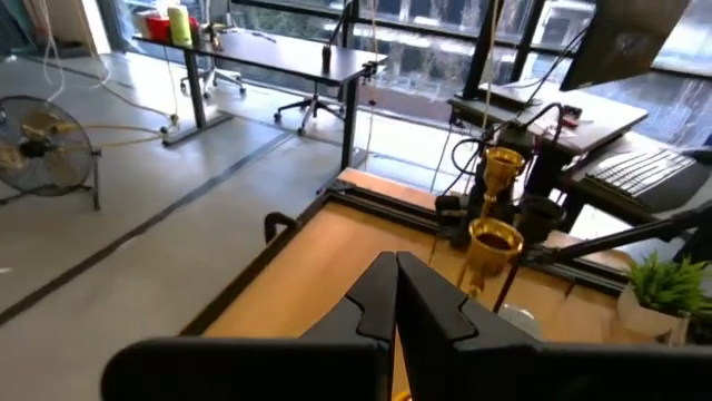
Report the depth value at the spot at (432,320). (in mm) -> 66
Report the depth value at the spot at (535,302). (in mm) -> 707
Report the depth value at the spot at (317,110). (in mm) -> 3730
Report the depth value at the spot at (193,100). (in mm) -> 3032
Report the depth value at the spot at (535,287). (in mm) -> 739
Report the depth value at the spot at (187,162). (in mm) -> 2712
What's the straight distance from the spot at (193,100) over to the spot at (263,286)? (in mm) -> 2853
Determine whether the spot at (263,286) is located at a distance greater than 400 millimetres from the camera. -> Yes
